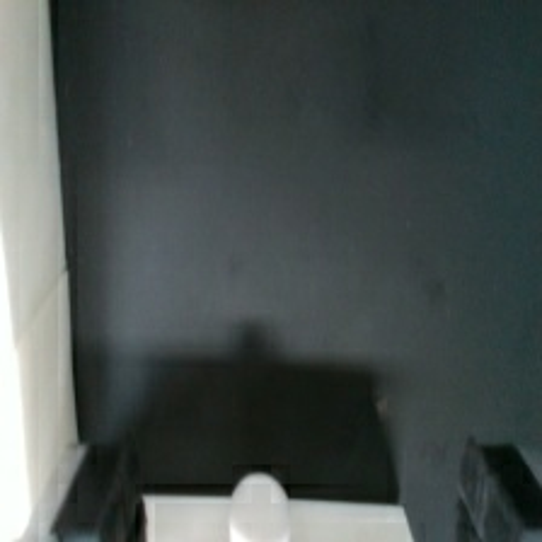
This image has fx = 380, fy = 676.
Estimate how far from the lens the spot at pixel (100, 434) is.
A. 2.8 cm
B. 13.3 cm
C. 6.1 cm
B. 13.3 cm
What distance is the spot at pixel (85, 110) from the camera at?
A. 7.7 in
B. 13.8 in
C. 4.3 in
C. 4.3 in
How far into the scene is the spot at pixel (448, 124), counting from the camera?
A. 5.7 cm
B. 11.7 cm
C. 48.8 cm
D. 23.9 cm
B. 11.7 cm
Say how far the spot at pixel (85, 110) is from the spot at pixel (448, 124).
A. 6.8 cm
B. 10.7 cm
B. 10.7 cm
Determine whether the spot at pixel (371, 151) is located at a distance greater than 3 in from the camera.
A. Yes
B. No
A. Yes
